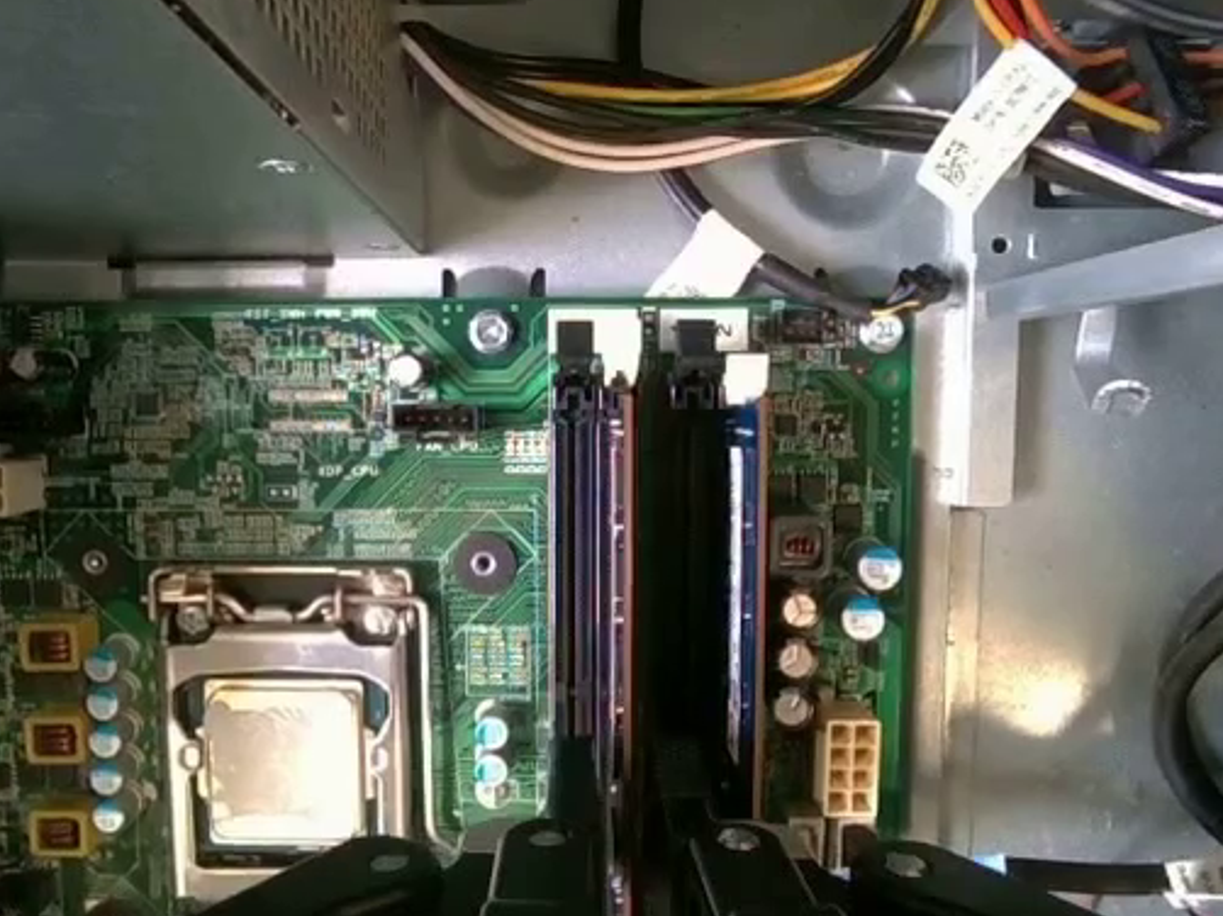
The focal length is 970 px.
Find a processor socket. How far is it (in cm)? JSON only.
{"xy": [298, 749], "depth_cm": 18.2}
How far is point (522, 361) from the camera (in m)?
0.179
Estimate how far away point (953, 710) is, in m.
0.199
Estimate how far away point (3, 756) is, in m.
0.188
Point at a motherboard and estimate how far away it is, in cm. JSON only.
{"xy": [164, 600], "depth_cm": 18.1}
